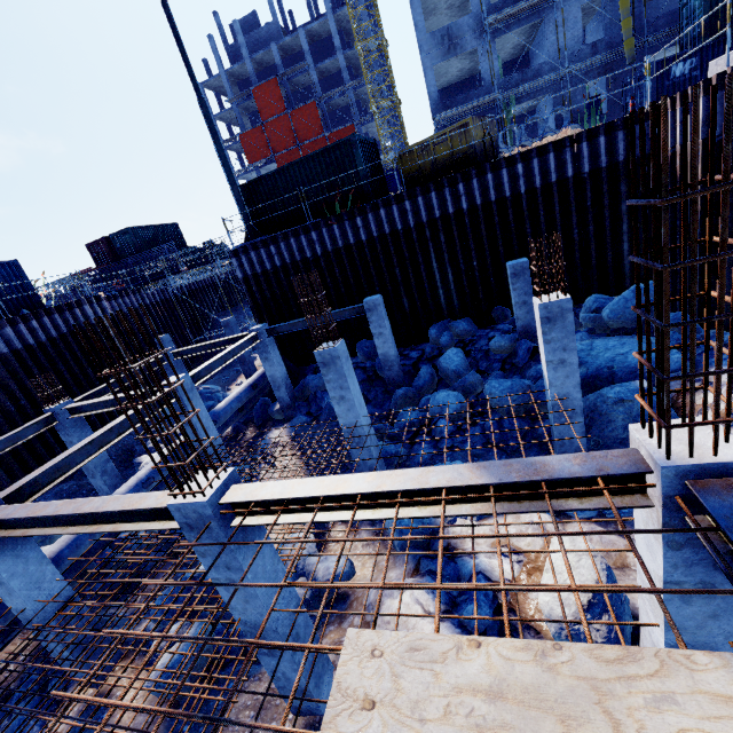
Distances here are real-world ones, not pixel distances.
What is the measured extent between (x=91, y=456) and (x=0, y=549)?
2.19 m

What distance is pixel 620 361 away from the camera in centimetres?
909

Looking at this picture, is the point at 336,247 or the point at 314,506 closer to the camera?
the point at 314,506

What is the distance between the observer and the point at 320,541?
348 cm

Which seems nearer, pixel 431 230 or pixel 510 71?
pixel 431 230

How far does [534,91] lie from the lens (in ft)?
78.7

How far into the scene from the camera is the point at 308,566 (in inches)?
325

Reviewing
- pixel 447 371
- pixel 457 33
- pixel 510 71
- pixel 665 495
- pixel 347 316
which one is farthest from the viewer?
pixel 510 71

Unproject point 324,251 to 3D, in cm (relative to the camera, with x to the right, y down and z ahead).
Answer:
(-176, -485, 1545)

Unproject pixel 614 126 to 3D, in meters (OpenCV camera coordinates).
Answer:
(7.90, -7.64, 11.67)

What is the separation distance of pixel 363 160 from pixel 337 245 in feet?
11.5

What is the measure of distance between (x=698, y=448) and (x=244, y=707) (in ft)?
25.1

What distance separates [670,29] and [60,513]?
33.2 m

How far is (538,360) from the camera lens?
1192 cm

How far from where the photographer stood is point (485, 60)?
23.9m

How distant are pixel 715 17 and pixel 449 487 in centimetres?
2763

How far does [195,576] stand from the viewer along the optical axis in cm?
841

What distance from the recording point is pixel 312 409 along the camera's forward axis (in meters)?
15.7

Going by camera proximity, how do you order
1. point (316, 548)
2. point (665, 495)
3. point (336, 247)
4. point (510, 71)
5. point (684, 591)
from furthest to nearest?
point (510, 71)
point (336, 247)
point (316, 548)
point (665, 495)
point (684, 591)

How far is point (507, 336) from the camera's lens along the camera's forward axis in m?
12.6

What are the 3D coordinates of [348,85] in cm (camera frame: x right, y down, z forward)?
(-220, -3481, 4538)

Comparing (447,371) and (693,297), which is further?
(447,371)

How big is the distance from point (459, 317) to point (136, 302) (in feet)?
73.4
